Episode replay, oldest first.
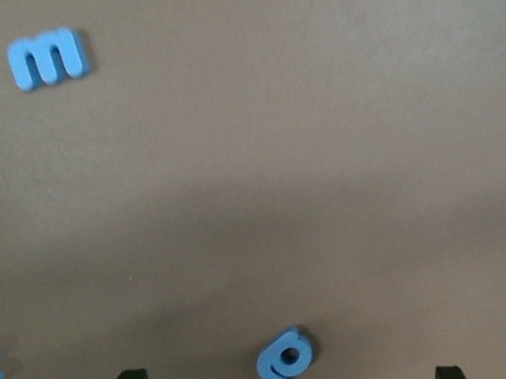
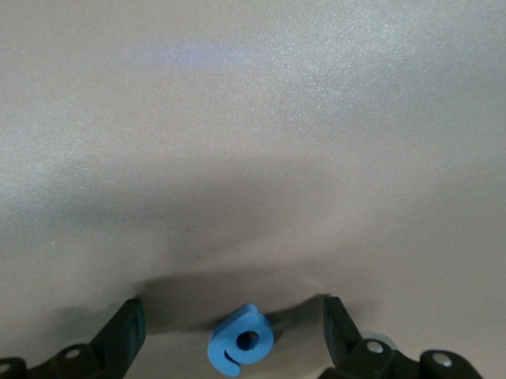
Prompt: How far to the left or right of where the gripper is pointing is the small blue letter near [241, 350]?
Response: Right: 0.4 centimeters.

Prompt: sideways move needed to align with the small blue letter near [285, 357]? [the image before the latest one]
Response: Left: 1.1 centimeters.

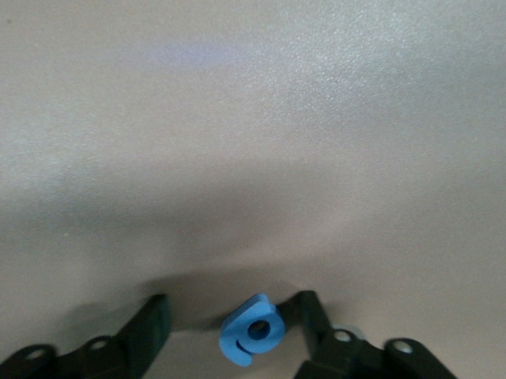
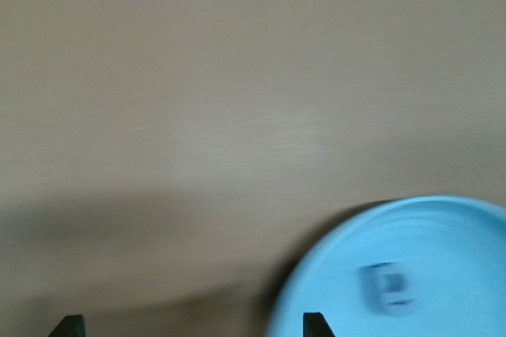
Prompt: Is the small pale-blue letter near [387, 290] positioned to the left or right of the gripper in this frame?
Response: Right.

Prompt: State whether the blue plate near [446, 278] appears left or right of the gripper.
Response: Right.

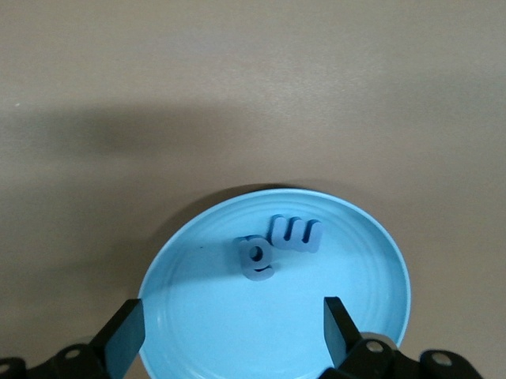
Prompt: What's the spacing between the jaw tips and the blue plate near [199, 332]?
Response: 8.6 centimeters.

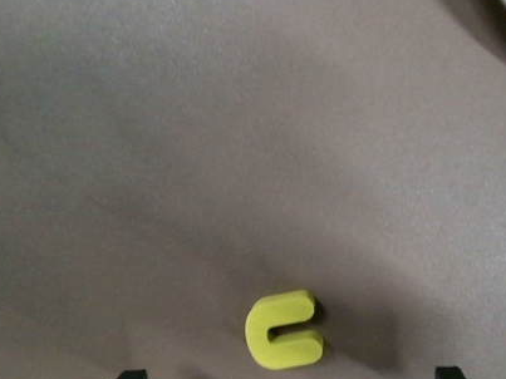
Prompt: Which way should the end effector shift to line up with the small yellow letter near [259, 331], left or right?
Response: Left.

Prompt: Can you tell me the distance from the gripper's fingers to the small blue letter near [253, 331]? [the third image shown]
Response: 2.1 centimeters.

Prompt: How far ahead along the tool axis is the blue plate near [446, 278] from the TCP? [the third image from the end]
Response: 6.7 centimeters.

